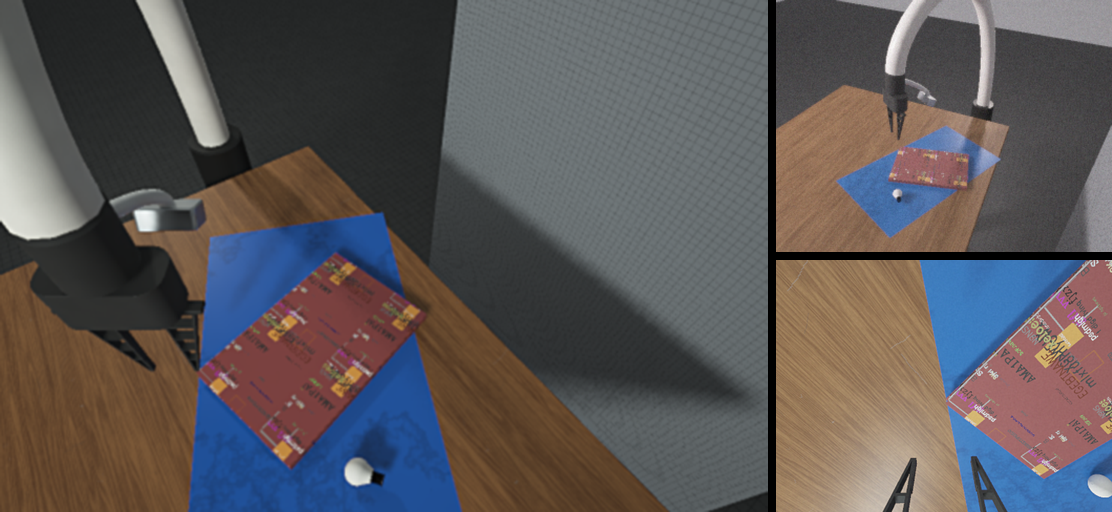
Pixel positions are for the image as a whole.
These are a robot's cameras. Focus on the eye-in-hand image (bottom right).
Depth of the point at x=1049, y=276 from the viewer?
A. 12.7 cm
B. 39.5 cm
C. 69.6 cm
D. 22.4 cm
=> A.
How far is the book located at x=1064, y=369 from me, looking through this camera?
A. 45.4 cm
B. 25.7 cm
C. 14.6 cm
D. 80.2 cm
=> C.
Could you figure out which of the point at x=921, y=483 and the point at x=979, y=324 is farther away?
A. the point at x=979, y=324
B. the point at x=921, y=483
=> B.
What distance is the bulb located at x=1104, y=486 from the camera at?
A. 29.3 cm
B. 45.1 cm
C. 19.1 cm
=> C.
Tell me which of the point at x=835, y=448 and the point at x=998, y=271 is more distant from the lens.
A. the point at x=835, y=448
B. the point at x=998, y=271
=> A.
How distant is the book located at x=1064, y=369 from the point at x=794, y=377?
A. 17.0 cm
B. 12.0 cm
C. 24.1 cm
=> C.
